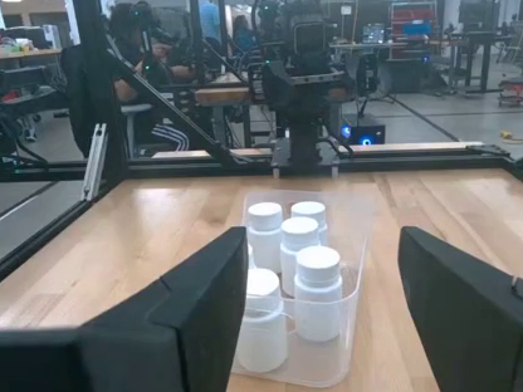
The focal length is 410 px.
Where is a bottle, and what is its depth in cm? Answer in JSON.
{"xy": [317, 282], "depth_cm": 32.0}
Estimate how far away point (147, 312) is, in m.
0.061
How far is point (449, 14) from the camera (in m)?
4.560
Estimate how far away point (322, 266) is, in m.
0.319
